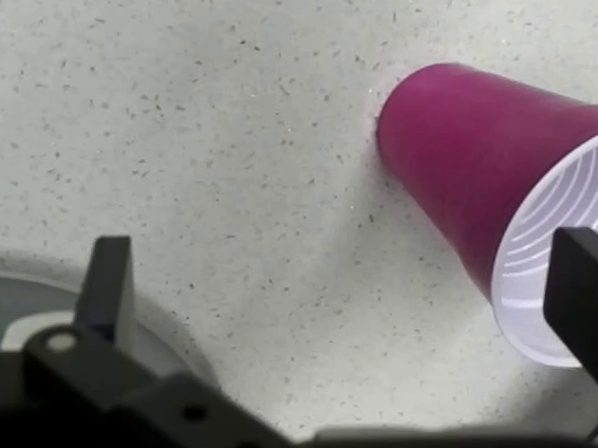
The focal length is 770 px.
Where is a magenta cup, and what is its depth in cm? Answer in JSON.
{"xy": [520, 161], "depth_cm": 24.3}
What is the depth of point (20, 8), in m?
0.287
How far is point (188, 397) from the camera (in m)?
0.092
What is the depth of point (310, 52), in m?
0.324
